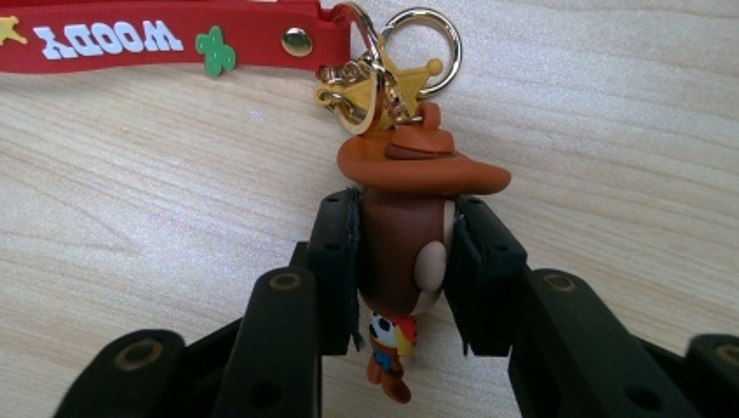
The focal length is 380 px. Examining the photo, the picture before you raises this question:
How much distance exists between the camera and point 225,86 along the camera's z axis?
0.10 m

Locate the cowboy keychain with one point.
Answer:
[401, 235]

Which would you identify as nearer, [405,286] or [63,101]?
[405,286]

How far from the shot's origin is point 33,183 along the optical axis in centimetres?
10.9

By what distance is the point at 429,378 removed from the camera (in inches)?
4.47

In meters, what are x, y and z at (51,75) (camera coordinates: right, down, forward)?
(-0.089, -0.037, 0.105)

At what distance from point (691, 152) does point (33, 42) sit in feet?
0.57

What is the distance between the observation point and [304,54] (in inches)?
3.80

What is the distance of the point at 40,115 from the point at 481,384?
0.15m

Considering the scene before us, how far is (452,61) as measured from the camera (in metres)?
0.10

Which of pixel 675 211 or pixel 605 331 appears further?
pixel 675 211

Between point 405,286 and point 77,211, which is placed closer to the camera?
point 405,286

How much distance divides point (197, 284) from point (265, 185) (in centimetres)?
3.6

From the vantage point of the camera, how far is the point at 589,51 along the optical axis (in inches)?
4.04

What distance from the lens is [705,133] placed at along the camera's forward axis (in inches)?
4.12

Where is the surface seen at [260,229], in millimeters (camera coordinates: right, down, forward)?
(-31, 6, 109)

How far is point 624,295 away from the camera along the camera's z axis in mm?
110

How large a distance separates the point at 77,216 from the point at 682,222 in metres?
0.17
